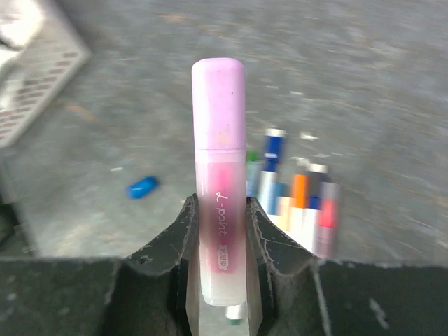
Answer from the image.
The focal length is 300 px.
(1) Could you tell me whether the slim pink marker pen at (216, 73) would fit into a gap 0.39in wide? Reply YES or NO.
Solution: NO
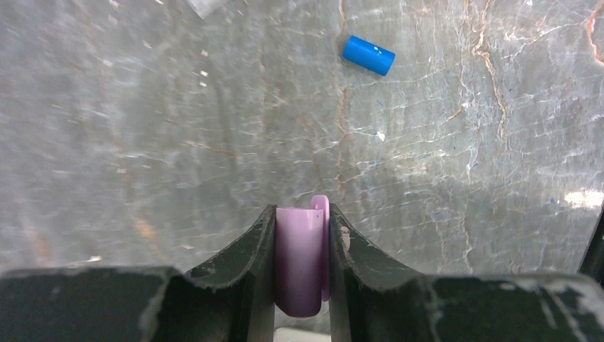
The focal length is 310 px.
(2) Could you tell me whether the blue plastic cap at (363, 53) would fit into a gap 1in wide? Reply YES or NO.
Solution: YES
